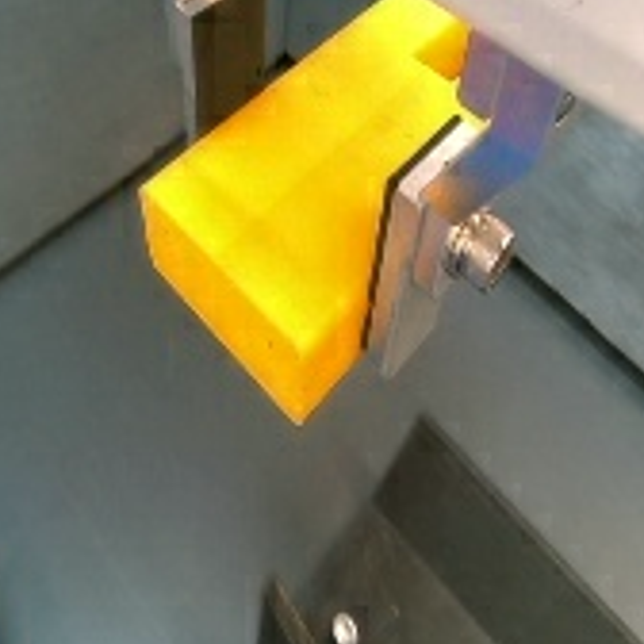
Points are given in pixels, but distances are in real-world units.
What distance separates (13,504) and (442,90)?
9.06 inches

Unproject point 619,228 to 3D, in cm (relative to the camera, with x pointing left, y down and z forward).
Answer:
(-16.0, -3.8, 34.3)

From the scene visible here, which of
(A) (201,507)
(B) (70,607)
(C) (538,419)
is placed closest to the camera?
(B) (70,607)

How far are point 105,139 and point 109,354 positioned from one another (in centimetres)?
10.2

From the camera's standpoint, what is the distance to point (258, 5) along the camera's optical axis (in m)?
0.147

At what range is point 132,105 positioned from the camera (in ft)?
1.166

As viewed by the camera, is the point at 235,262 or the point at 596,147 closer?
the point at 235,262

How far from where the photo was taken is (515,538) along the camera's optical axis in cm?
25.7

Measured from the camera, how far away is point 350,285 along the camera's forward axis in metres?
0.130

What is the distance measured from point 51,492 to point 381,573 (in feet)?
0.513

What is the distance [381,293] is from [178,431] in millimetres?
195

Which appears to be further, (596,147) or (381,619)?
(596,147)

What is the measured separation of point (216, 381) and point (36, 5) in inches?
7.17

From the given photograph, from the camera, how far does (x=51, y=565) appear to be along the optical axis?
0.256 metres

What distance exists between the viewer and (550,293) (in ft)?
1.201

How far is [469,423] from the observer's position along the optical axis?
0.319 m

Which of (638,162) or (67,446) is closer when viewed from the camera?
(67,446)

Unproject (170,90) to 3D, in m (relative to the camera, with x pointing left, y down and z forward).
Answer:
(0.094, -0.108, 0.370)

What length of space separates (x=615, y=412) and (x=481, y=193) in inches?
10.46

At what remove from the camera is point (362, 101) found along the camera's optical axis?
0.535 feet

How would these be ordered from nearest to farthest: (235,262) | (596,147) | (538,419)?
(235,262)
(538,419)
(596,147)

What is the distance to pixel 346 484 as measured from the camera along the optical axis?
0.294m

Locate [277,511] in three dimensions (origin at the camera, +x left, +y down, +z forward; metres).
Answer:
(0.021, 0.068, 0.282)
